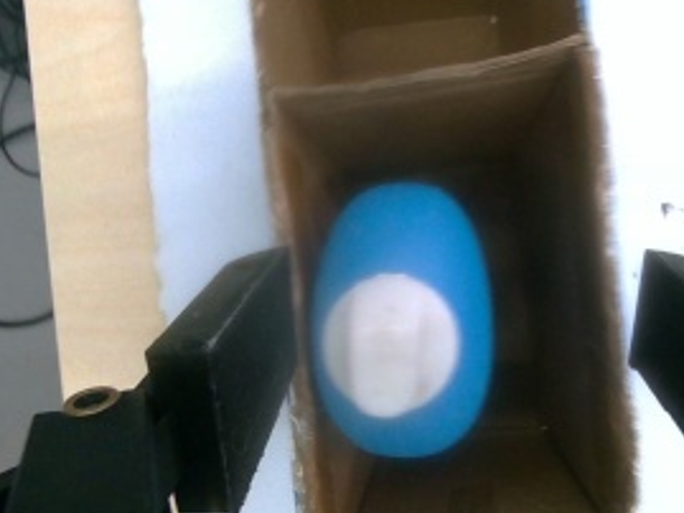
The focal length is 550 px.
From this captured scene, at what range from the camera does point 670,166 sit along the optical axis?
29.9 centimetres

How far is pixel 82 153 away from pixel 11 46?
941 millimetres

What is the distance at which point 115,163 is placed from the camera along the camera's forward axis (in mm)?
384

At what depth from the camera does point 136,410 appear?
0.069 m

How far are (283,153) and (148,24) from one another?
0.253 m

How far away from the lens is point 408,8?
0.315 meters

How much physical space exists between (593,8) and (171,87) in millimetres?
263

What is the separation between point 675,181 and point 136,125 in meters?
0.339

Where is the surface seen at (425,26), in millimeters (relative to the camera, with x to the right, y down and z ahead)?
(51, -138, 328)

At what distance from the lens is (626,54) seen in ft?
1.009

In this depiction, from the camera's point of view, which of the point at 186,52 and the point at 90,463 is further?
the point at 186,52

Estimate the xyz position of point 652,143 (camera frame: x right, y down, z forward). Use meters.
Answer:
(0.180, -0.066, 0.302)

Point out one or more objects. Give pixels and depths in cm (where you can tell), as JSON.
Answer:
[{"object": "white circle", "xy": [403, 318]}, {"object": "box", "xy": [446, 125], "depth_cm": 21.7}]

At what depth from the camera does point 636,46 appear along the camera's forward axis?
0.307m

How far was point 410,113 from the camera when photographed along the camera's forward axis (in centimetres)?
19.6

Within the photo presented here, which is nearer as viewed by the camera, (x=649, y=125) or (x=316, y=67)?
(x=316, y=67)

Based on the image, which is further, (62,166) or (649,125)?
(62,166)

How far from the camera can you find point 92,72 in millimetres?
391
